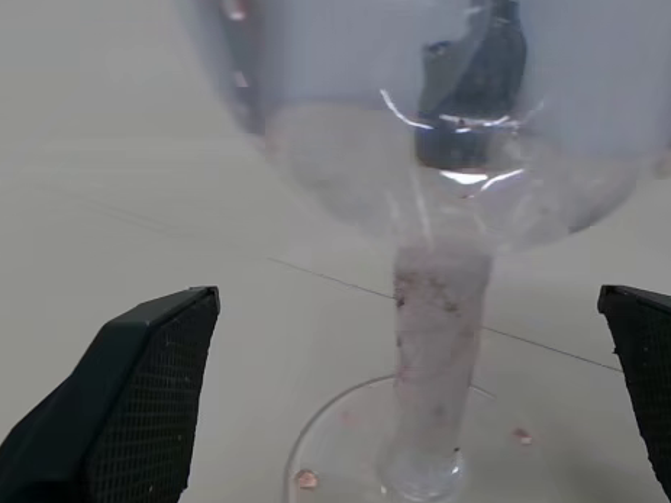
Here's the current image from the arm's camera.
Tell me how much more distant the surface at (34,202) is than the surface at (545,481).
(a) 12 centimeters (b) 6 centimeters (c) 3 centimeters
a
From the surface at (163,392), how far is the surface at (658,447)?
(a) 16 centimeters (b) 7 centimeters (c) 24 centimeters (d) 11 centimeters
b
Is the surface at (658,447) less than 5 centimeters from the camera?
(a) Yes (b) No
b
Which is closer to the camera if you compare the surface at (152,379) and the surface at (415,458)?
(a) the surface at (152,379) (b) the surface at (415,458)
a
